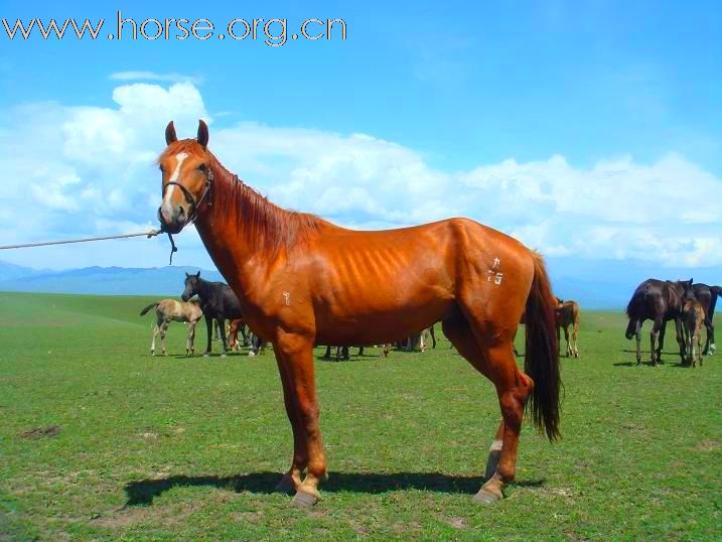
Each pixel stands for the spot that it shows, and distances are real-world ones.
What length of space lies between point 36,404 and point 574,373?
37.7ft

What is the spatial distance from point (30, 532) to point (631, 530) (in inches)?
173

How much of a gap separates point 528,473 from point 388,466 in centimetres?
139

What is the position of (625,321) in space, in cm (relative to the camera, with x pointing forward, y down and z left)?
(5750, 465, -2423)

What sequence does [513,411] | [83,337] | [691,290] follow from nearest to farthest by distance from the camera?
1. [513,411]
2. [691,290]
3. [83,337]

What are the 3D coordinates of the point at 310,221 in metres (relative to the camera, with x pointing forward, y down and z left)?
(6.02, -0.48, 0.48)

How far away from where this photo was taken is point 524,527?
4.70m

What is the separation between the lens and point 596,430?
8227 mm

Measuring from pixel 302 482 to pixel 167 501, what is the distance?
1.14m

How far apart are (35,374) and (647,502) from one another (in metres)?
13.7

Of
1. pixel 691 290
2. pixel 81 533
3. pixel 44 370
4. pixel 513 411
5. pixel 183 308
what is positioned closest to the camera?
pixel 81 533

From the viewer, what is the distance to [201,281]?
861 inches

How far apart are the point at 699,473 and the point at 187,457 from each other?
5.23m

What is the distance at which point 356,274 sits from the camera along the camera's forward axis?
218 inches

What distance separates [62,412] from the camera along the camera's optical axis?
380 inches

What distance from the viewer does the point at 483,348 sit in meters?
5.58

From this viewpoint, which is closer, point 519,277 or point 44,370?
point 519,277

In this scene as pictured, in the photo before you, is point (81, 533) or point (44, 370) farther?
point (44, 370)

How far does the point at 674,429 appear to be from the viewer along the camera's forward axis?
8234 mm

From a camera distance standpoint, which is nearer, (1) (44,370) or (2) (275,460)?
(2) (275,460)

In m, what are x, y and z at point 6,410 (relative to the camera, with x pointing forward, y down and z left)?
(9.82, 2.18, 5.54)

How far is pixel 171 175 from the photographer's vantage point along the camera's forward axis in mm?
5188

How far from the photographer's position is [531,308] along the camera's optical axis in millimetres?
5973
